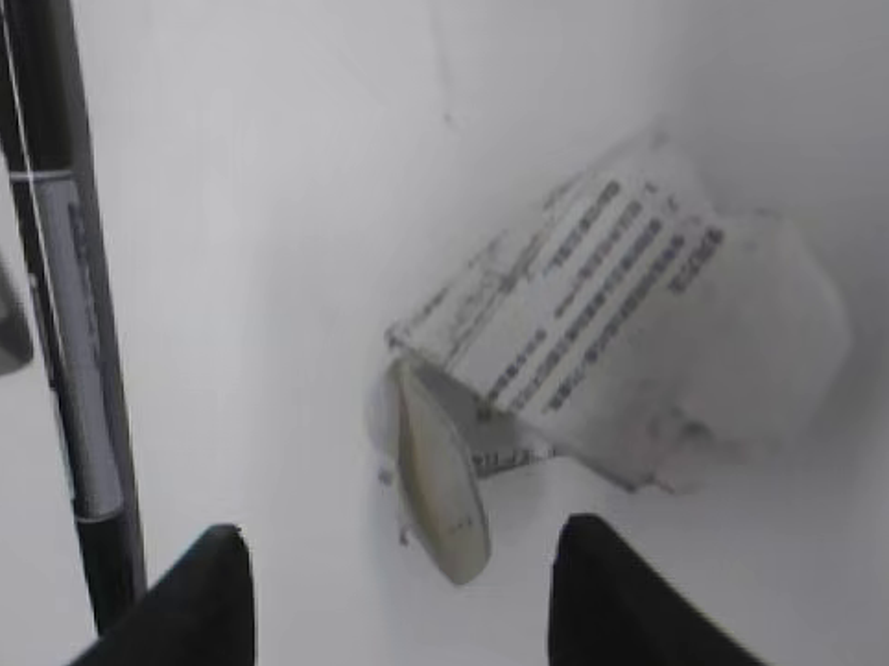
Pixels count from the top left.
Taking the pen at [23, 30] as zero, is the gripper's sideways error toward the camera's left or right? right
Seen from the wrist camera, if the gripper carried a box over to the pen at [23, 30], which way would the gripper move, left or right? left
